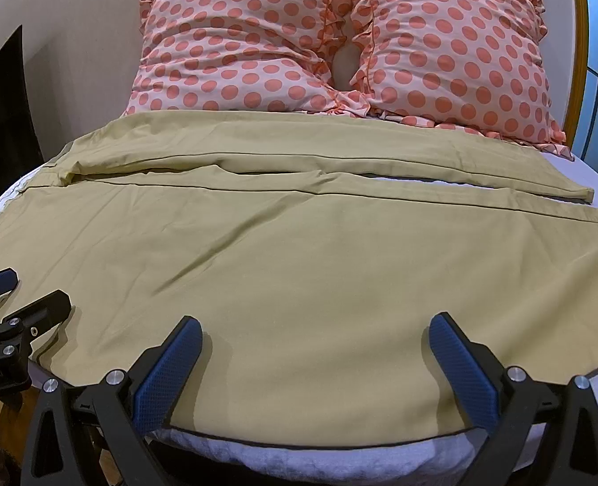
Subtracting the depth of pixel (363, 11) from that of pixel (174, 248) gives -212 mm.
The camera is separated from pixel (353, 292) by 131 mm.
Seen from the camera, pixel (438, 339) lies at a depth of 96 mm.
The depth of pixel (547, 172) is 233 mm.
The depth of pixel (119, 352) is 105 mm.
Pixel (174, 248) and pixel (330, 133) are 221 mm apart.
